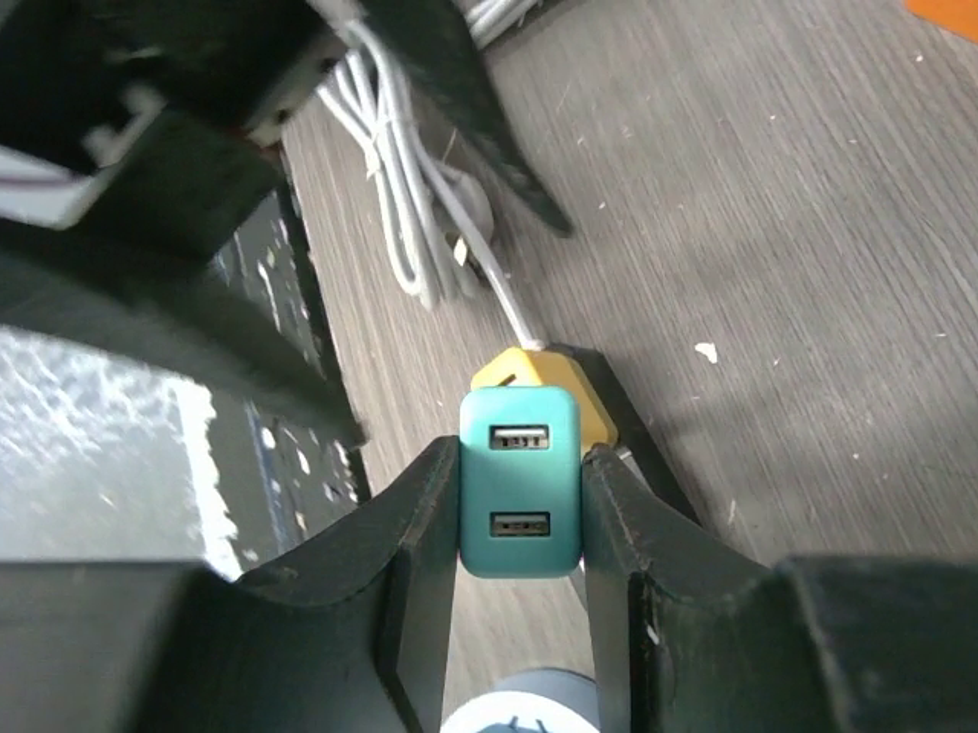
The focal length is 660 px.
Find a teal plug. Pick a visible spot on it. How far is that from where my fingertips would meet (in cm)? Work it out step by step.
Where the fingertips would meet: pixel (519, 455), depth ~ 14.9 cm
Teal plug: pixel (520, 420), depth ~ 13.7 cm
Ahead = object depth - fingertip depth = 13.7 - 14.9 = -1.2 cm
Right of the fingertips ~ 0.0 cm
Down from the fingertips ~ -0.9 cm
Total distance = sqrt(ahead**2 + right**2 + down**2) = sqrt((-1.2)**2 + 0.0**2 + (-0.9)**2) = 1.5 cm
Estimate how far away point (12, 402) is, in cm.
54.5
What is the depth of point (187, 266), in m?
0.19
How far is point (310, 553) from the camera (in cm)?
8.3
